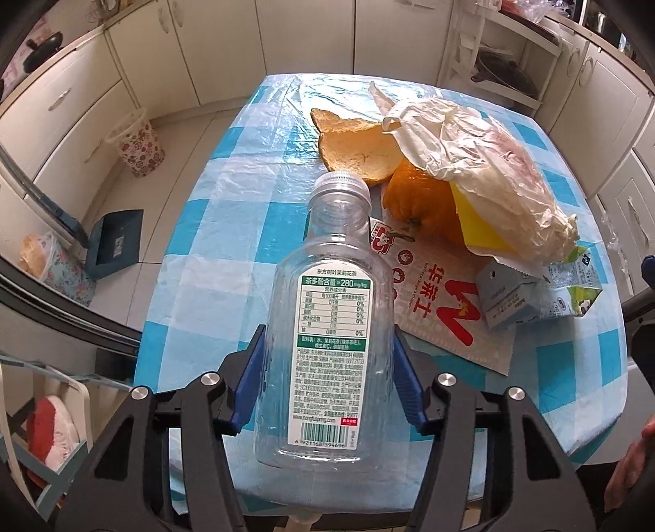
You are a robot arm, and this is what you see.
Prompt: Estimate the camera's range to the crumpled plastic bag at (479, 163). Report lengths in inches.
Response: About 4.0 in.

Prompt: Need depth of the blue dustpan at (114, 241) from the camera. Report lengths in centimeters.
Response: 69.3 cm, roughly.

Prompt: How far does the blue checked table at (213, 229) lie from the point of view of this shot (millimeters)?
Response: Close to 188 mm.

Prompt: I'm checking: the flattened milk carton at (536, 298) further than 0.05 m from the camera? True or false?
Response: true

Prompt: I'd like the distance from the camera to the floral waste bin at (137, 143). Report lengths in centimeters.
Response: About 71.1 cm.

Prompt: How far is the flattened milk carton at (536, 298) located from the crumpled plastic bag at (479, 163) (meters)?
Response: approx 0.085 m

